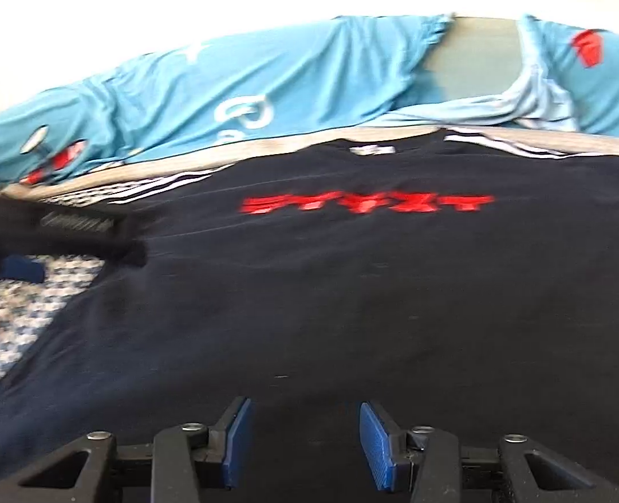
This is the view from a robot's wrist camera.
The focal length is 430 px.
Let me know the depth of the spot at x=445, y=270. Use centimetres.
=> Roughly 27.6 cm.
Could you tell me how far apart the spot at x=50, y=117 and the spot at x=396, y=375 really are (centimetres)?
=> Roughly 71.0 cm.
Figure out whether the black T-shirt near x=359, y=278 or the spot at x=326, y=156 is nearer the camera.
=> The black T-shirt near x=359, y=278.
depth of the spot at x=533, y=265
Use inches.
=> Roughly 10.5 in.
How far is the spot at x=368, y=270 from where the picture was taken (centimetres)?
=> Roughly 28.9 cm.
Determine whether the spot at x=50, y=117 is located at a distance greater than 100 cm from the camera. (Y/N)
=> N.
